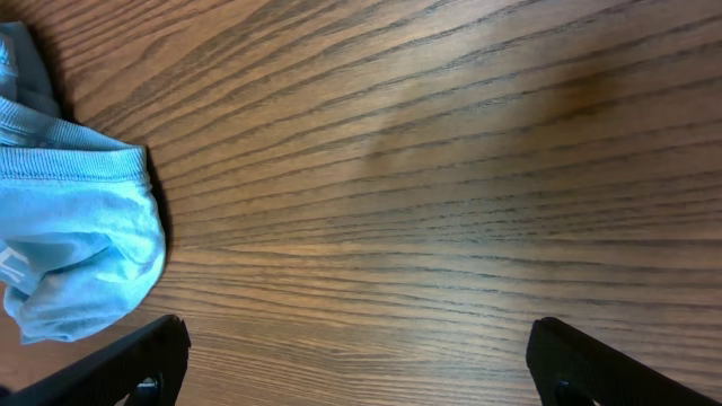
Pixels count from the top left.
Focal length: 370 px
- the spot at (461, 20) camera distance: 132 millimetres.
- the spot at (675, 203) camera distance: 128 millimetres.
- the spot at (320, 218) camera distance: 189 millimetres.
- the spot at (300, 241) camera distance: 201 millimetres.
